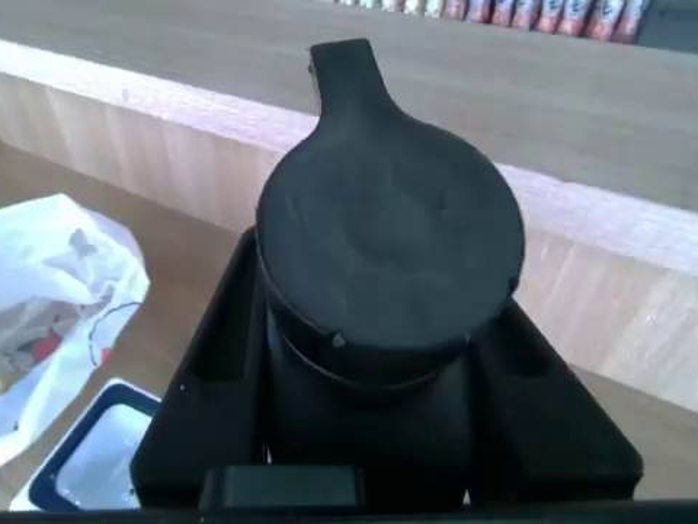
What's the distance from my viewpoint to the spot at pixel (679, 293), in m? The spot at pixel (679, 293) appears at a camera distance of 0.341m.
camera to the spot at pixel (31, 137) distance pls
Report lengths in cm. The spot at pixel (31, 137) lies at roughly 63.3cm from the camera.
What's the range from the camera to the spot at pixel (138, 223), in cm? The range from the camera to the spot at pixel (138, 223) is 57.0cm.
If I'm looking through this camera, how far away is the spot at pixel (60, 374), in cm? In camera coordinates, the spot at pixel (60, 374) has a depth of 29.6cm.
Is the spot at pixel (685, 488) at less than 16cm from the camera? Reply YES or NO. NO
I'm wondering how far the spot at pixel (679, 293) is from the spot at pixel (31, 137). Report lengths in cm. The distance from the spot at pixel (31, 137) to the spot at pixel (679, 293) is 76.7cm.
